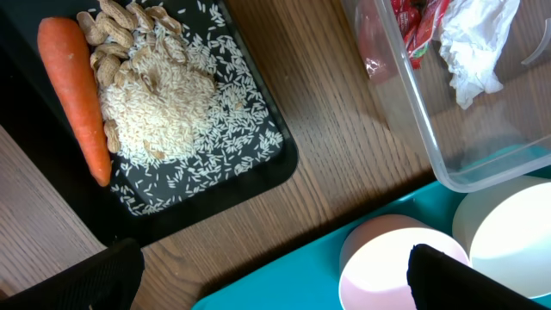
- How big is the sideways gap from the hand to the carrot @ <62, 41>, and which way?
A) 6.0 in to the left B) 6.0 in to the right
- A) 6.0 in to the left
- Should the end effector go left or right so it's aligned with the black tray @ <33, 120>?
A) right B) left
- B) left
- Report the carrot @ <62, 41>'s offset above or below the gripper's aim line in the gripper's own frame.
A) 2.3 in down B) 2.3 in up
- B) 2.3 in up
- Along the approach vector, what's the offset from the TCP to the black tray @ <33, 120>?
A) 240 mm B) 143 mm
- B) 143 mm
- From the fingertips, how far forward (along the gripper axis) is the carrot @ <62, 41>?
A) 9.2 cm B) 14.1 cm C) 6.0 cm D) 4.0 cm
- B) 14.1 cm
